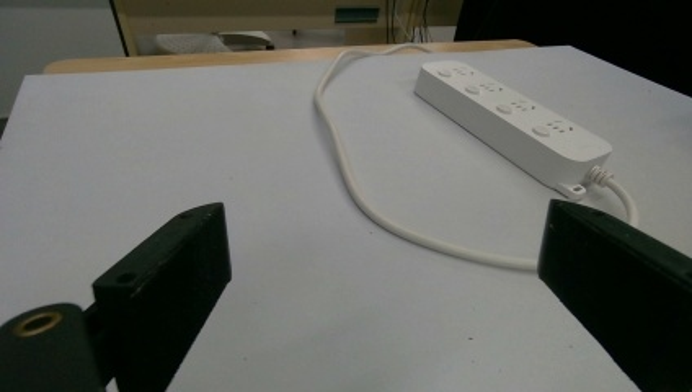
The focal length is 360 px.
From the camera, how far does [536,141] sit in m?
0.30

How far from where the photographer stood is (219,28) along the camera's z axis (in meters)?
1.29

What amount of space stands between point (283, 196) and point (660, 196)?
1.066 feet

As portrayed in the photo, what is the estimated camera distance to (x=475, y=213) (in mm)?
265

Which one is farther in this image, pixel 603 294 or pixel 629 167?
pixel 629 167

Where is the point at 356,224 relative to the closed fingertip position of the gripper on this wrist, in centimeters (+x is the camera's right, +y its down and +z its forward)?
(-0.3, 1.2, 12.8)

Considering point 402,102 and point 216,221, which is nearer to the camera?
point 216,221

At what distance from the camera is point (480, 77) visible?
0.39 meters

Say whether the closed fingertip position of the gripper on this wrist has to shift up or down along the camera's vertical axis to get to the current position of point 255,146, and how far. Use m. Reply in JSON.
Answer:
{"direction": "up", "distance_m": 0.050}

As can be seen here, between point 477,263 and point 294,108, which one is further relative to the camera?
point 294,108

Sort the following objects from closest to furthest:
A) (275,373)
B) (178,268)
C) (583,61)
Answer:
(178,268)
(275,373)
(583,61)

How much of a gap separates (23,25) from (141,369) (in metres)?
1.46

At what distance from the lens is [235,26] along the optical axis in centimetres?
130.7

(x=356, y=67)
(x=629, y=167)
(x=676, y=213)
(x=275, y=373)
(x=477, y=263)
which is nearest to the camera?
(x=275, y=373)

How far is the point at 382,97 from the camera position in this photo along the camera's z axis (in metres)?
0.39

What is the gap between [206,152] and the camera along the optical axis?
284 millimetres

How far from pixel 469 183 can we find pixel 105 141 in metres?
0.29

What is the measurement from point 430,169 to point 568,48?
0.53 m

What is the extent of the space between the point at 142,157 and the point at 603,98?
54.5 centimetres

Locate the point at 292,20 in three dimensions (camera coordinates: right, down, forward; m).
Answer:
(-0.207, -0.682, 1.369)

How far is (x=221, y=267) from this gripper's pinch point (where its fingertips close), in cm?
4.9

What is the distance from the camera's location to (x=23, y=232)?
0.21 metres

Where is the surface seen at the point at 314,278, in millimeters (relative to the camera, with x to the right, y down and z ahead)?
(-19, 47, 205)

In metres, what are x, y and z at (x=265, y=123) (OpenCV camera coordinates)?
(-0.074, -0.067, 0.325)

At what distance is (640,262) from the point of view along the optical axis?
0.219 ft

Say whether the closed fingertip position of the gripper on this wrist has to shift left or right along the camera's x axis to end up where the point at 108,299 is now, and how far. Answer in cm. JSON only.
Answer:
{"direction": "left", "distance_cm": 5.0}

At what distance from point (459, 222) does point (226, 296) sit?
0.16 metres
